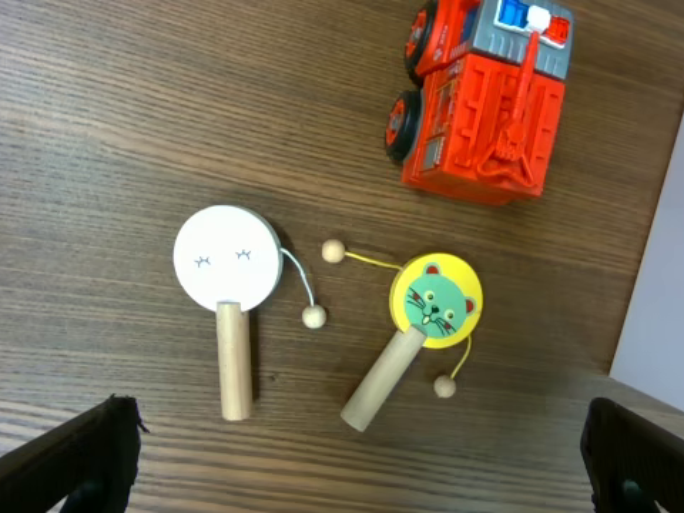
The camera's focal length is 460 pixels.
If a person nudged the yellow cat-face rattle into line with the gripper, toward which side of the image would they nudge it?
left
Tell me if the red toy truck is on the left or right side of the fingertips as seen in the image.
right
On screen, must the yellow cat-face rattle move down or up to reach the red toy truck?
up
